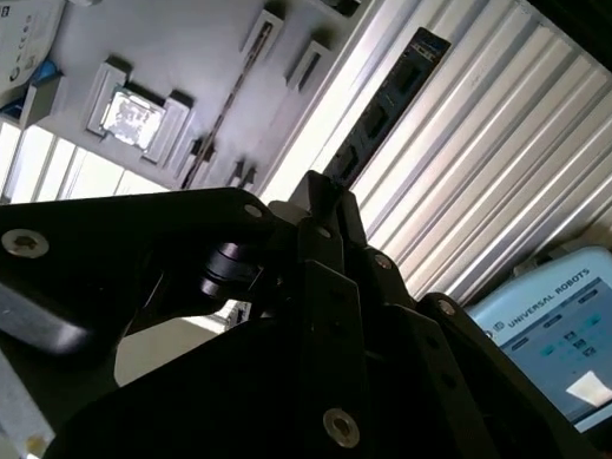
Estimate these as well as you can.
Input: How far into the scene is the surface at column 429, row 359, counting from the camera? [mm] A rough figure will do.
Output: 84
Input: Work out how far the surface at column 515, row 233 is from the camera's viewpoint. [mm] A rough figure will do.
Output: 402
Input: How far is the surface at column 53, row 77 from where the picture was taken? [mm] A rough figure will do.
Output: 310
